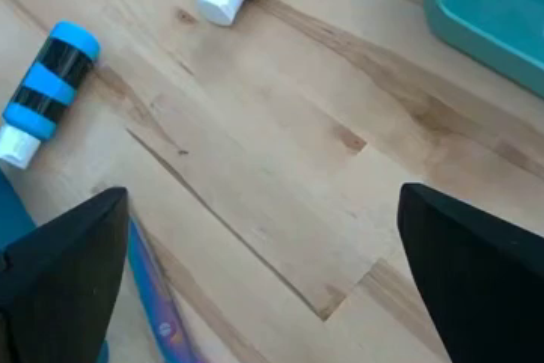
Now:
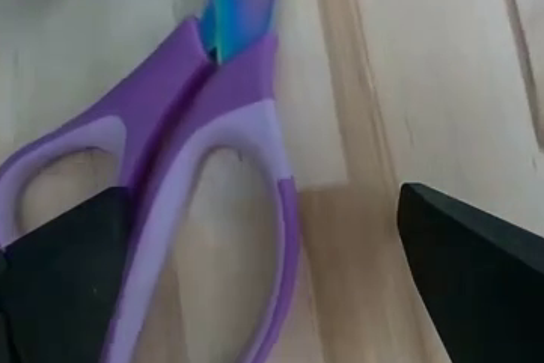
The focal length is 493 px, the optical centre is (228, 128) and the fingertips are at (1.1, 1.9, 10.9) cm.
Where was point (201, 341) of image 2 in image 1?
out of view
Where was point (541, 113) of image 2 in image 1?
[315, 307]
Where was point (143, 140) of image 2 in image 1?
out of view
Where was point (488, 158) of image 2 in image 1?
[308, 339]
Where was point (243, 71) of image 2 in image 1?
out of view
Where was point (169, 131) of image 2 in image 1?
out of view
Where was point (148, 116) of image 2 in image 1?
out of view
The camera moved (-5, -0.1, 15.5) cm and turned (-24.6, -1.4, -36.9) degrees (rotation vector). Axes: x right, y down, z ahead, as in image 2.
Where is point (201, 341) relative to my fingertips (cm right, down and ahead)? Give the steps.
Same point in image 1: out of view, so can't triangulate
Depth ≈ 11.3 cm
Right of the camera = (x - centre x) · depth / focal length = (201 - 228) · 11.3 / 493 = -0.6 cm
Down from the camera = (y - centre y) · depth / focal length = (341 - 128) · 11.3 / 493 = 4.9 cm
From the fingertips = (right, down, depth) - fingertips = (-0.6, 4.9, 11.3) - (1.1, 1.9, 10.9) = (-1.7, 3.0, 0.4) cm
Would closing now pinch that exact spot? no
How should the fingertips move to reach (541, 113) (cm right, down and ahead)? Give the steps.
Same point in image 1: (315, 307)
Lens distortion: small
With the camera's turn undone = (315, 307) rotated by (24.6, 1.4, 36.9) degrees = (267, 120)
Disparity in x = 267 - 541 = -274 px
Pixels from centre = 267 - 228 = 39 px
Depth = (focal length · move right - pixels from centre · move ahead) / disparity = (493 · (-5) - 39 · 15.5) / (-274) = (-2465 - 604.5) / (-274) = -3069.5 / (-274) = 11.2 cm
Right of the camera = (x - centre x) · depth / focal length = (541 - 228) · 11.2 / 493 = 7.1 cm
Down from the camera = (y - centre y) · depth / focal length = (113 - 128) · 11.2 / 493 = -0.3 cm
From the fingertips = (right, down, depth) - fingertips = (7.1, -0.3, 11.2) - (1.1, 1.9, 10.9) = (6.0, -2.2, 0.3) cm
Would closing now pinch that exact spot? no
